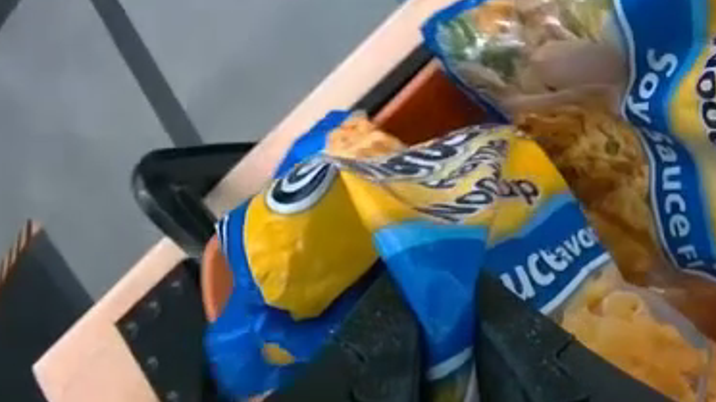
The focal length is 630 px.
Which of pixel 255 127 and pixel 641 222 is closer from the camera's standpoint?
pixel 641 222

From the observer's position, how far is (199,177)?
0.298 m

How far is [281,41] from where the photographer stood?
1.251m

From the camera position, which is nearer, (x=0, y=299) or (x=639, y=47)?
(x=639, y=47)

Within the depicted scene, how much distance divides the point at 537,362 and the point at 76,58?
1.681 metres

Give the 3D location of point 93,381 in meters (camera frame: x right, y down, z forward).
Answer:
(-0.148, 0.101, 0.357)

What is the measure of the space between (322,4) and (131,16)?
515 millimetres

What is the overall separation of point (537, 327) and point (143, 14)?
150.2cm

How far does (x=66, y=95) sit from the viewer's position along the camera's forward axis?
1.581 metres

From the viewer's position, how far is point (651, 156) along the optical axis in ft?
0.533

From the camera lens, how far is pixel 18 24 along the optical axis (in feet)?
5.364

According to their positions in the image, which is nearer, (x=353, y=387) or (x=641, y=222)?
(x=353, y=387)

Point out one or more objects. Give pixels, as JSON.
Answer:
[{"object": "blue-and-yellow noodle packet", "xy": [372, 218]}]

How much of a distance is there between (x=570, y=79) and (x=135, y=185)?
0.197m

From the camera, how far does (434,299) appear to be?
0.284 ft

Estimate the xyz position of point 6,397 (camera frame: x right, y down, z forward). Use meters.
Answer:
(-1.031, 0.576, 1.873)

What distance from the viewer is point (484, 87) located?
182 mm

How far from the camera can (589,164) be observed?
18.1 centimetres
